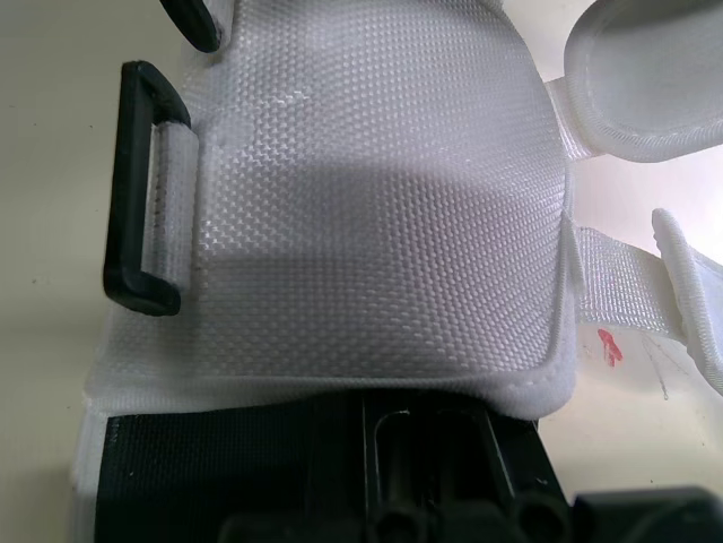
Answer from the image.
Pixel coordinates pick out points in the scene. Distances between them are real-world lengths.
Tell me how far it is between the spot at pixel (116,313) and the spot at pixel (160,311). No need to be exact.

12 mm.

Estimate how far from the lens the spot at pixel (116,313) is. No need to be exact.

71 mm.

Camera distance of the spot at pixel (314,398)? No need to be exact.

63 mm.

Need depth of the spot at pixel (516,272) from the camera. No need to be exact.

74 mm.

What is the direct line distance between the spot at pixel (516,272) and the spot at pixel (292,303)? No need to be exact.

37 mm.

